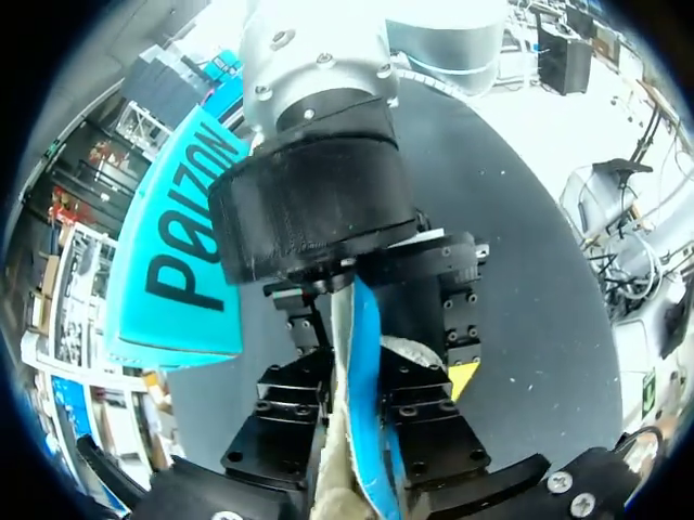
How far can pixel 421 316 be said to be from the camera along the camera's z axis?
0.572 ft

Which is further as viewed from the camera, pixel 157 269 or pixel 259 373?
pixel 259 373

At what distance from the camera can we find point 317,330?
0.148 meters

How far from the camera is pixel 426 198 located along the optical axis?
0.203 m

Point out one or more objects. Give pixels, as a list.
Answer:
- insole (364,336)

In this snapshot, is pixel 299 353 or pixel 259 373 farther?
pixel 259 373

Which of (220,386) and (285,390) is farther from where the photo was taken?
(220,386)

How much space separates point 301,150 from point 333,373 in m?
0.089

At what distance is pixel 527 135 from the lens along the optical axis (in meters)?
0.178

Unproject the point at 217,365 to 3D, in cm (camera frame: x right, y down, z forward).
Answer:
(-19.0, 13.8, 25.7)

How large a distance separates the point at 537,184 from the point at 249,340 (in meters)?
0.353

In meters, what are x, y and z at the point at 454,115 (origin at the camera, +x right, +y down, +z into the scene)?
(0.125, -0.187, 0.218)

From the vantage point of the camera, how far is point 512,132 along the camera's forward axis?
7.34 inches

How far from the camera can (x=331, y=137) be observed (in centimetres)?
6.3

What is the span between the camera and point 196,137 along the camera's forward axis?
0.256 metres

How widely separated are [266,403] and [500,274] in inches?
7.01

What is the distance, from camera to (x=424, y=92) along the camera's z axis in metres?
0.251

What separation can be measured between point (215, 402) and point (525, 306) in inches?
15.16
